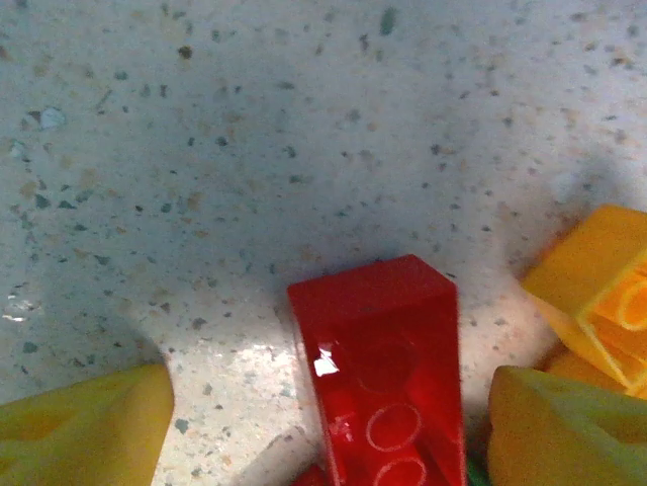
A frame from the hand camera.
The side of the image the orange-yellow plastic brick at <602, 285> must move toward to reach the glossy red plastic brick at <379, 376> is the left.
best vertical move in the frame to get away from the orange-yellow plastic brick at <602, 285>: down
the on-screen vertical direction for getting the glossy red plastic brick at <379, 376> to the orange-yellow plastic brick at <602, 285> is up
